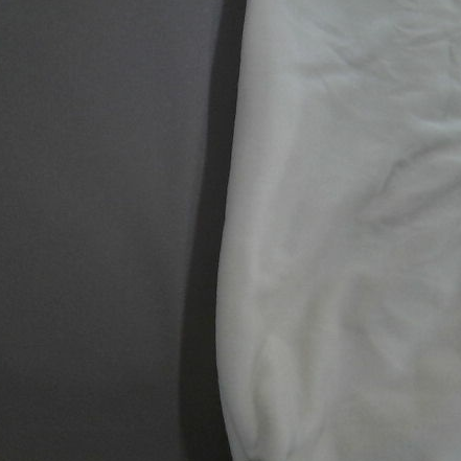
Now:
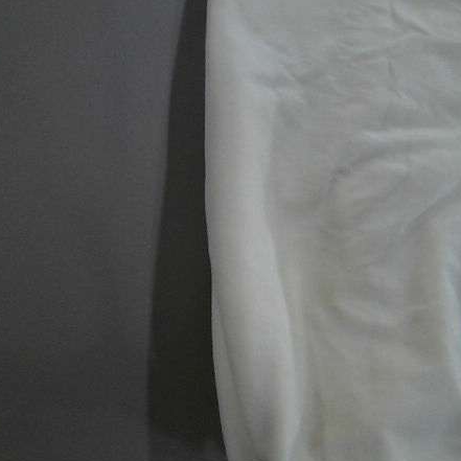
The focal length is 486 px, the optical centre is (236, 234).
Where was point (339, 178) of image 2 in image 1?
[395, 170]
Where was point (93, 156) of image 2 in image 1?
[134, 143]
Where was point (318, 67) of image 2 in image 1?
[373, 51]
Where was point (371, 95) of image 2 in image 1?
[430, 82]
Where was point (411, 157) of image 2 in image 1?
out of view
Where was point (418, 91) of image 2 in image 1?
out of view
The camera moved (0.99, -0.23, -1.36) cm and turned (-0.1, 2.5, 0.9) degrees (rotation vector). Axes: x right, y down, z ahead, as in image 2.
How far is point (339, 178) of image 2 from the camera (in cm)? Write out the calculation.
Same point in image 1: (395, 170)
Lens distortion: small
With the camera's turn undone = (395, 170) rotated by (0.1, -2.5, -0.9) degrees = (371, 168)
Parallax in x = 371 - 339 = 32 px
Pixels from centre = 371 - 236 = 135 px
Depth = (focal length * move right - pixels from centre * move ahead) / parallax = (486 * 0.99 - 135 * (-1.36)) / 32 = (481.14 - (-183.6)) / 32 = 664.74 / 32 = 20.8 cm
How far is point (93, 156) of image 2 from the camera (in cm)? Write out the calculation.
Same point in image 1: (134, 143)
Lens distortion: small
With the camera's turn undone = (134, 143) rotated by (0.1, -2.5, -0.9) degrees = (110, 143)
Parallax in x = 110 - 93 = 17 px
Pixels from centre = 110 - 236 = -126 px
Depth = (focal length * move right - pixels from centre * move ahead) / parallax = (486 * 0.99 - (-126) * (-1.36)) / 17 = (481.14 - 171.36) / 17 = 309.78 / 17 = 18.2 cm
